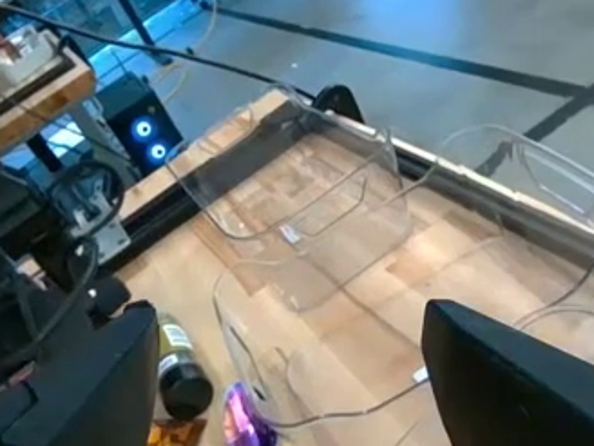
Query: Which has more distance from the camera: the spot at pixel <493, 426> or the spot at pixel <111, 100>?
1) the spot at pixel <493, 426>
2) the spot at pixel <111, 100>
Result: 2
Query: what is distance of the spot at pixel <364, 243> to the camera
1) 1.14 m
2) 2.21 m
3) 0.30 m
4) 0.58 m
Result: 4
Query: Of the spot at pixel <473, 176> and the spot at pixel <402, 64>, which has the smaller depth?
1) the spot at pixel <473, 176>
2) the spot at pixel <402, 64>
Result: 1
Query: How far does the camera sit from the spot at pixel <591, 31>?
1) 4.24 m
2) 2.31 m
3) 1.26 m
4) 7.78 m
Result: 2
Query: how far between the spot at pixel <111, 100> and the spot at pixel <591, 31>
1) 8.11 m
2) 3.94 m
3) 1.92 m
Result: 3
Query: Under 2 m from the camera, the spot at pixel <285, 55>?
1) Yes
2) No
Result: 2
